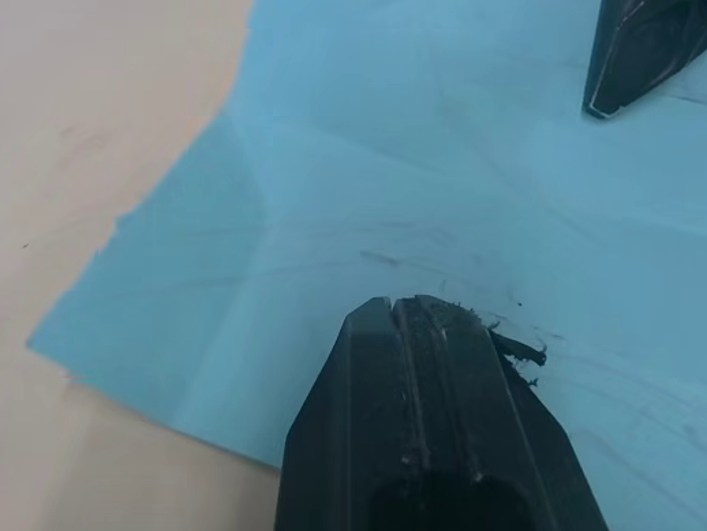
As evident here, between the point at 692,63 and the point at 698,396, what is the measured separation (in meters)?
0.07

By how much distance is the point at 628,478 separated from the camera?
0.08 meters

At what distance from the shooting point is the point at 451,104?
119 mm

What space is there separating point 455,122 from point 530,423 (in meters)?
0.07

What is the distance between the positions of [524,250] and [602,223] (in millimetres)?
16

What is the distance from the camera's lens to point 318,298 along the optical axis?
3.95 inches

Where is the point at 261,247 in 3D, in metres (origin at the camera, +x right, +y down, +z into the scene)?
(-0.018, -0.003, 0.106)

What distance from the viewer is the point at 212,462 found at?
8.6 centimetres

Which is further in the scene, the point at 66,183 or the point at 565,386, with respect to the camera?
the point at 66,183

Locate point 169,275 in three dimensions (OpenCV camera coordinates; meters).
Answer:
(-0.034, 0.002, 0.101)

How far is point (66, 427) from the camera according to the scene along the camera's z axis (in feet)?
0.31

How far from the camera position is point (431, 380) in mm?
65

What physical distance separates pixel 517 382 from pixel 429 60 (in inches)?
3.29

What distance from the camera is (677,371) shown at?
0.282 ft

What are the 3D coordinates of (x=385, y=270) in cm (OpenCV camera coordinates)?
(0.6, 0.1, 10.3)

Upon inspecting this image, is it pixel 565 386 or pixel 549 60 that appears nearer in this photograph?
pixel 565 386

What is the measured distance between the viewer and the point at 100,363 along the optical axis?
9.2 centimetres

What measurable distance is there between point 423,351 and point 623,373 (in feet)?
0.14

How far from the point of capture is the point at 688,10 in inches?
4.16
